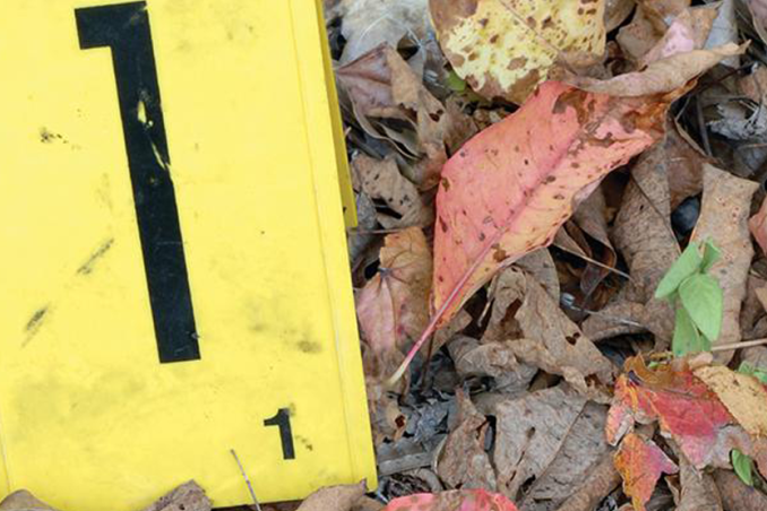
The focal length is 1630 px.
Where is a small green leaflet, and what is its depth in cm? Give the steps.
Location: (704, 303)
Edge pixels: (692, 275), (715, 338)
Size in pixels = sqrt((715 - 692)**2 + (338 - 275)**2) = 67 px
Real size ~ 1.7 cm
Depth = focal length * real size / size in pixels = 1630 * 1.7 / 67 = 41.4 cm
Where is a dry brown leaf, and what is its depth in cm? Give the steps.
Location: (727, 242)
Edge pixels: (721, 170), (732, 357)
Size in pixels = sqrt((732 - 721)**2 + (357 - 170)**2) = 187 px
Real size ~ 5.1 cm
Depth = focal length * real size / size in pixels = 1630 * 5.1 / 187 = 44.5 cm
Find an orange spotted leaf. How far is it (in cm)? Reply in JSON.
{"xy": [722, 418], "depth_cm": 40.3}
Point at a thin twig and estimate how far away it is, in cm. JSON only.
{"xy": [248, 483], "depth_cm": 41.2}
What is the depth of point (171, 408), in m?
0.408
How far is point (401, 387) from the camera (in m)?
0.433
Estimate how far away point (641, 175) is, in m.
0.450
